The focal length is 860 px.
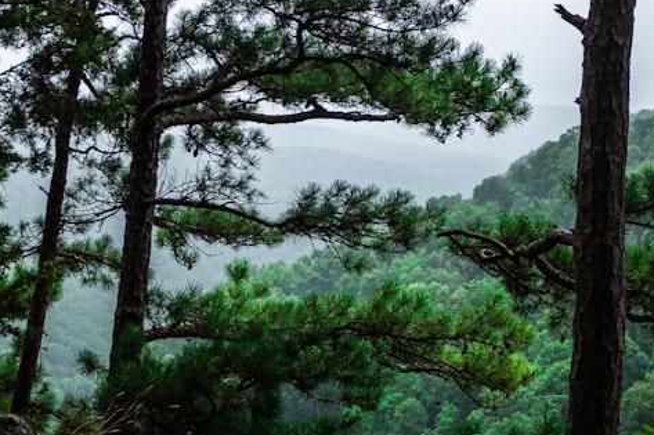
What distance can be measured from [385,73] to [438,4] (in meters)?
0.76

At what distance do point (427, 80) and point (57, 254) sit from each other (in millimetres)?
5540

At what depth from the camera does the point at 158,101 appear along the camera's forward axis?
29.2ft

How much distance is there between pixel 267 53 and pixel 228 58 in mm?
557

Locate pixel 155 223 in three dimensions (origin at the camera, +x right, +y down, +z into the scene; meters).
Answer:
(-2.07, 0.07, 10.28)

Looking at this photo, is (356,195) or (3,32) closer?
(3,32)

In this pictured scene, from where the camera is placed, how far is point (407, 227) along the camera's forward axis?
29.1 ft

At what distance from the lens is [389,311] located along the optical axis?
345 inches

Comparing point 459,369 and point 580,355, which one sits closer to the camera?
point 580,355

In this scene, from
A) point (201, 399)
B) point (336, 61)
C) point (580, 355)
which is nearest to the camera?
point (580, 355)

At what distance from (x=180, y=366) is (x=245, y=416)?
2.51 ft

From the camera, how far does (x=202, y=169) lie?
992 cm

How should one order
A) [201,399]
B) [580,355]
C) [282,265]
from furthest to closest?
[282,265]
[201,399]
[580,355]

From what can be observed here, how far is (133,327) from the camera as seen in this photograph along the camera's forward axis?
6410mm

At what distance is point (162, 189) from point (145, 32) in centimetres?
182

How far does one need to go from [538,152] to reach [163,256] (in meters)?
44.3

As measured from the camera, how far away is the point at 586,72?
18.3 ft

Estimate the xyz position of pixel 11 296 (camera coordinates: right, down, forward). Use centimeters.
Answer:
(-317, 79, 842)

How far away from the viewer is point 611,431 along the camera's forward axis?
516cm

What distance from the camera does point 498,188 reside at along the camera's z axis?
1656 inches

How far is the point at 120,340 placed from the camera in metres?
7.11

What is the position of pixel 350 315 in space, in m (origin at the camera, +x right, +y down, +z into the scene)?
(0.24, 1.02, 8.93)
